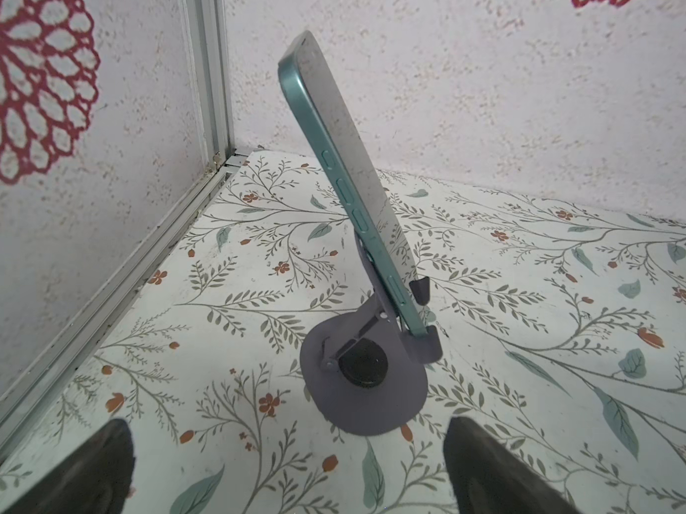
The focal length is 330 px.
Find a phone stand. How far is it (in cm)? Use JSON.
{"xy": [363, 359], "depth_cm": 23.1}
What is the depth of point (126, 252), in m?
0.36
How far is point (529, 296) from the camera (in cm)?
27.8
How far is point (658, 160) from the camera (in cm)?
36.4
